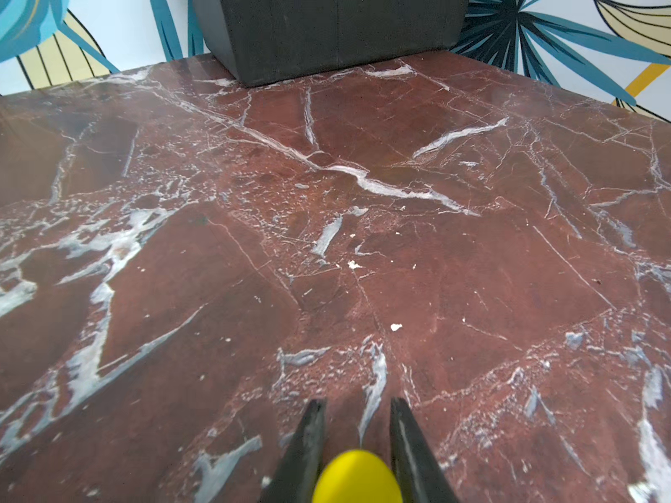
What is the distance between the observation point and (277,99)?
0.967 feet

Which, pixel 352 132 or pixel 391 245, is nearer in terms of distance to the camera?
pixel 391 245

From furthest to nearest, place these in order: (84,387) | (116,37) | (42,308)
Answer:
1. (116,37)
2. (42,308)
3. (84,387)

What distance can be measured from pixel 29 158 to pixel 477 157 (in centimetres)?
34.7

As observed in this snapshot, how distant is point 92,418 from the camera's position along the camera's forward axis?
11.6cm

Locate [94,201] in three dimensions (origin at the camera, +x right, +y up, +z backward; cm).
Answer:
(-15.6, 3.1, -19.6)

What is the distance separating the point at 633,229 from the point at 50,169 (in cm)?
40.8

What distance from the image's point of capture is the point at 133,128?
0.256 m

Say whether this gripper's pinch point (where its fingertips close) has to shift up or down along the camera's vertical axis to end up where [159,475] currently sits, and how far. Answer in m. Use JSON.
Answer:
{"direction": "down", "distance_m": 0.023}

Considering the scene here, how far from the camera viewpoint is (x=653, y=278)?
14.9cm

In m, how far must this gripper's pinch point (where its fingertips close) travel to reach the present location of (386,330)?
0.046

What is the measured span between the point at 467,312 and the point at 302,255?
9.4 centimetres

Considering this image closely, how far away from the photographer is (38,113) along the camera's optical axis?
10.75 inches

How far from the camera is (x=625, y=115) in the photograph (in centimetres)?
27.7

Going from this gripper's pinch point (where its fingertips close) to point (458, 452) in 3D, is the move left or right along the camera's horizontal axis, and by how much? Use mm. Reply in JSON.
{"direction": "right", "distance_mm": 39}

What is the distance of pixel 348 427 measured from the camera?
0.359 ft

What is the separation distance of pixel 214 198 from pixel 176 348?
0.100 m

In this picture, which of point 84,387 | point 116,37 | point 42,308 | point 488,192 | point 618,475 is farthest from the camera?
point 116,37

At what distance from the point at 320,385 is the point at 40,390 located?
11.3 centimetres

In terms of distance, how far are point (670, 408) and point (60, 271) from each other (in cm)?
29.6

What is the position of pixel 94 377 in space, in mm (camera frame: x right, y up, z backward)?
(-100, -49, -126)

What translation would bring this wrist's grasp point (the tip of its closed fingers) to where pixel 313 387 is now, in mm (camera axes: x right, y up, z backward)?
(-16, -3, -24)

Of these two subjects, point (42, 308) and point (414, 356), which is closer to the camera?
point (414, 356)

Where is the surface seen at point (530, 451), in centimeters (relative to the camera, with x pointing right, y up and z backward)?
(7.4, -7.1, -10.2)

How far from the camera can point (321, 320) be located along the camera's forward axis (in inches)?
5.45

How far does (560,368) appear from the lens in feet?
0.393

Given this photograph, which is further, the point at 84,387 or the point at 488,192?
the point at 488,192
